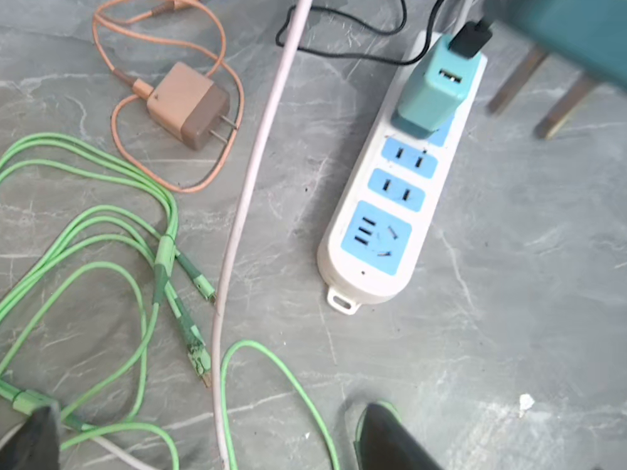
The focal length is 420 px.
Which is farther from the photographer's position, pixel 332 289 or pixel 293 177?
pixel 293 177

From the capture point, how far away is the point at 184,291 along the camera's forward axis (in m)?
0.260

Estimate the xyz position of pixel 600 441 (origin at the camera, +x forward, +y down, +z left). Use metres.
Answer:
(0.293, 0.105, -0.153)

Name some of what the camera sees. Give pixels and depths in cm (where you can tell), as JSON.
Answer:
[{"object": "strip", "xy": [373, 238], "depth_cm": 26.7}, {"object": "green cables", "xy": [73, 224]}, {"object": "pale cable", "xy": [254, 160]}]

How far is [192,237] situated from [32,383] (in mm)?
125

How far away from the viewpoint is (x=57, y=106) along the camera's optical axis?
27.5 centimetres

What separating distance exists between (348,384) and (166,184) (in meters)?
0.162

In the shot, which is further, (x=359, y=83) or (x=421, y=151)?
(x=359, y=83)

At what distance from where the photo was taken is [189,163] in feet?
0.936

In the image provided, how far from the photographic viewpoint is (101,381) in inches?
9.24

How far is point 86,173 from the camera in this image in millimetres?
263

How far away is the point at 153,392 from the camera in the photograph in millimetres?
241

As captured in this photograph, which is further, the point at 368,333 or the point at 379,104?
the point at 379,104

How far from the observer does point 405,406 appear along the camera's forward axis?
27.3cm

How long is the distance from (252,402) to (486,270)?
6.67 inches

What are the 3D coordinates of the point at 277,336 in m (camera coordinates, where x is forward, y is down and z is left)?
(0.266, 0.057, 0.025)

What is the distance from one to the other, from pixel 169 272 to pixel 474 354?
0.621 ft

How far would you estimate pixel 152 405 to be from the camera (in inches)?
9.41
